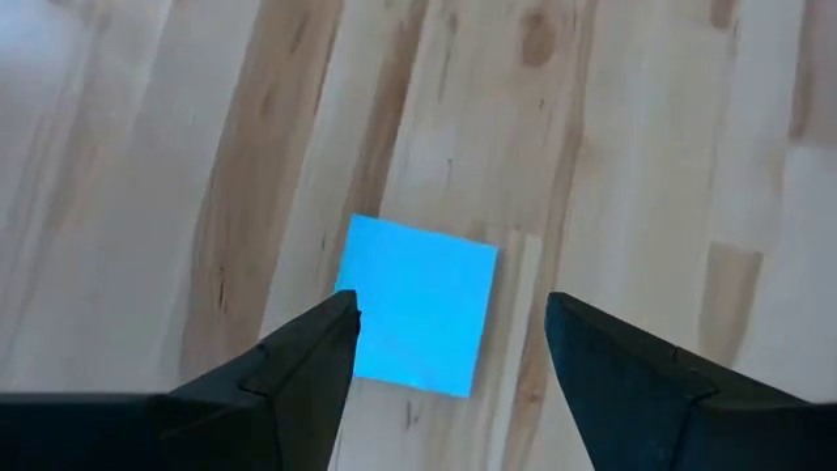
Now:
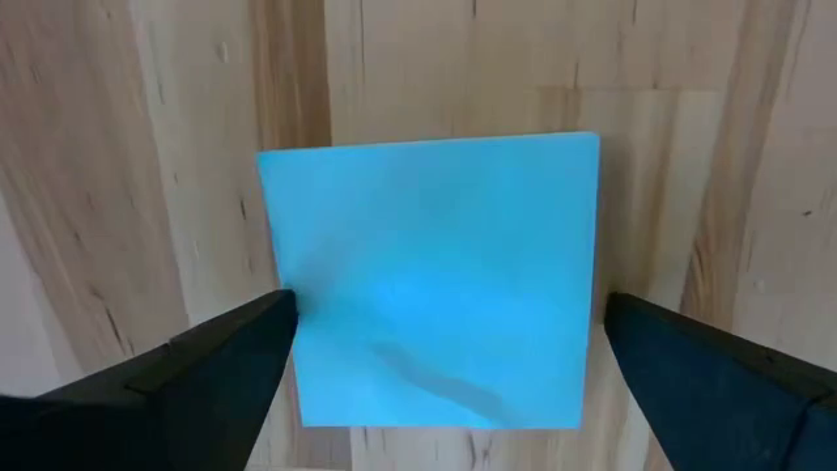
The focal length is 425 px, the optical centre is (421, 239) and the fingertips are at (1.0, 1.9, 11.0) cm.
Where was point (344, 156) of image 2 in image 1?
[389, 230]
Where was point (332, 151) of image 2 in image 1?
[381, 223]
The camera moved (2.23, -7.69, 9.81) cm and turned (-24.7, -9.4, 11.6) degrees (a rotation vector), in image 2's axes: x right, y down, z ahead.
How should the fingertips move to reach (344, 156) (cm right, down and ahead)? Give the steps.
Match in image 1: (389, 230)
Lens distortion: small
Without the rotation = (389, 230) rotated by (24.7, 9.4, -11.6) degrees = (438, 34)
Shift in y = 34 - 156 = -122 px
Pixels from centre = 34 - 239 = -205 px
Depth = (focal length * move down - pixels from centre * move ahead) / shift = (425 * (-7.69) - (-205) * 9.81) / (-122) = (-3268.25 - (-2011.05)) / (-122) = -1257.2 / (-122) = 10.3 cm
Right of the camera = (x - centre x) * depth / focal length = (344 - 421) * 10.3 / 425 = -1.9 cm
Down from the camera = (y - centre y) * depth / focal length = (156 - 239) * 10.3 / 425 = -2.0 cm
From the fingertips = (right, down, depth) - fingertips = (-1.9, -2.0, 10.3) - (1.0, 1.9, 11.0) = (-2.9, -3.9, -0.7) cm
Between the fingers? no
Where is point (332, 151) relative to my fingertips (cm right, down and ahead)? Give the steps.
Match in image 1: (381, 223)
Lens distortion: small
Without the rotation = (381, 223) rotated by (24.7, 9.4, -11.6) degrees = (428, 27)
Shift in y = 27 - 151 = -124 px
Pixels from centre = 27 - 239 = -212 px
Depth = (focal length * move down - pixels from centre * move ahead) / shift = (425 * (-7.69) - (-212) * 9.81) / (-124) = (-3268.25 - (-2079.72)) / (-124) = -1188.53 / (-124) = 9.6 cm
Right of the camera = (x - centre x) * depth / focal length = (332 - 421) * 9.6 / 425 = -2.0 cm
Down from the camera = (y - centre y) * depth / focal length = (151 - 239) * 9.6 / 425 = -2.0 cm
From the fingertips = (right, down, depth) - fingertips = (-2.0, -2.0, 9.6) - (1.0, 1.9, 11.0) = (-3.0, -3.9, -1.4) cm
Between the fingers? no
